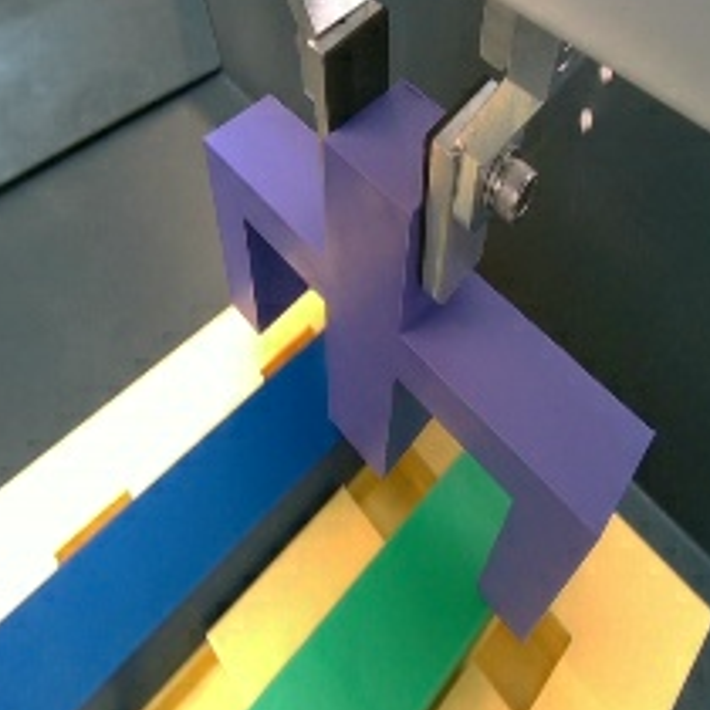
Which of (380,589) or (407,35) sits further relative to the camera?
(407,35)

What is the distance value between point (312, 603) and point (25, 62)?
391 millimetres

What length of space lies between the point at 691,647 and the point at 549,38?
189mm

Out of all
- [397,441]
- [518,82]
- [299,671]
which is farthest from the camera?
[397,441]

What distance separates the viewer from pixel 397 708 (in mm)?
165

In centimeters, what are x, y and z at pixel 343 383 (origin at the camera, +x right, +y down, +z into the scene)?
(-0.4, 0.8, 19.1)

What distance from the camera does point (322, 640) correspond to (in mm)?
174

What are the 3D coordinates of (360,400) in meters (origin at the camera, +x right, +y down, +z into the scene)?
(0.002, 0.012, 0.187)

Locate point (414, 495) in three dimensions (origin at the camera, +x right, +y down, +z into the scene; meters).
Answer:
(0.028, 0.049, 0.248)

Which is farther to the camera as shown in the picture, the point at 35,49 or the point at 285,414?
the point at 35,49

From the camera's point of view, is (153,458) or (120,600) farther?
(153,458)

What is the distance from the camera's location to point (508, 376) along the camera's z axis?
0.14 metres

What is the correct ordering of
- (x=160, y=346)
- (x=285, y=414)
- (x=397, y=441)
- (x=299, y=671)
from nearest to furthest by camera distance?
(x=299, y=671) < (x=397, y=441) < (x=285, y=414) < (x=160, y=346)

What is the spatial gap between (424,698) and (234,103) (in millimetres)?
399

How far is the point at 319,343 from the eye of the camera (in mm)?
234

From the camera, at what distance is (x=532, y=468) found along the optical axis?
0.13 m

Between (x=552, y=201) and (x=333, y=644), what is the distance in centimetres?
20.8

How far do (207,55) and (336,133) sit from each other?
0.39m

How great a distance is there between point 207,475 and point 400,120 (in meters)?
0.12

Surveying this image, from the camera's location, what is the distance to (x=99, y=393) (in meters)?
0.32

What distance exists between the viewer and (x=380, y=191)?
0.412 ft

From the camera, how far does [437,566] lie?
0.19 meters

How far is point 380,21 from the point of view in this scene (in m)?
0.13
